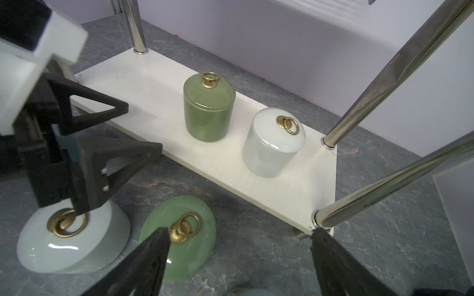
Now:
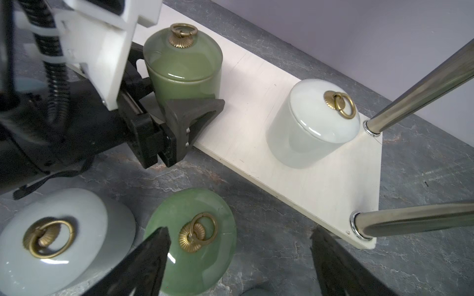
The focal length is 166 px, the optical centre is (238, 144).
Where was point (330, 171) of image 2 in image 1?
[294, 178]
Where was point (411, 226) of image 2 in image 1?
[347, 212]
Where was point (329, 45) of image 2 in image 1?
[294, 79]
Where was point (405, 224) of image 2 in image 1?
[343, 210]
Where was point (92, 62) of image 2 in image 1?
moved
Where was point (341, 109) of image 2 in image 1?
[287, 128]
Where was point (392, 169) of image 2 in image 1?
[353, 177]
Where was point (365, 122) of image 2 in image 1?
[322, 138]
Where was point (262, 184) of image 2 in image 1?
[239, 192]
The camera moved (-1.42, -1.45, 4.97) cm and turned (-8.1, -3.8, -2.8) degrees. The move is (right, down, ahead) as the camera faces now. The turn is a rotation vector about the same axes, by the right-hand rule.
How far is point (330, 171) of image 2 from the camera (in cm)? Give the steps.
In image 1: (294, 178)
Lens distortion: small
With the camera's turn undone = (294, 178) rotated by (8.1, 3.8, 2.8) degrees = (304, 158)
Shift in x = 304 - 330 = -26 px
Pixels from centre = 304 - 238 = 66 px
Depth = (focal length × move right - pixels from centre × move ahead) / shift = (166 × (-1.42) - 66 × 4.97) / (-26) = (-235.72 - 328.02) / (-26) = -563.74 / (-26) = 21.7 cm
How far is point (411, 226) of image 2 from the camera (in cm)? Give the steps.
In image 1: (347, 212)
Lens distortion: small
With the camera's turn undone = (347, 212) rotated by (8.1, 3.8, 2.8) degrees = (355, 194)
Shift in x = 355 - 411 = -56 px
Pixels from centre = 355 - 238 = 117 px
Depth = (focal length × move right - pixels from centre × move ahead) / shift = (166 × (-1.42) - 117 × 4.97) / (-56) = (-235.72 - 581.49) / (-56) = -817.21 / (-56) = 14.6 cm
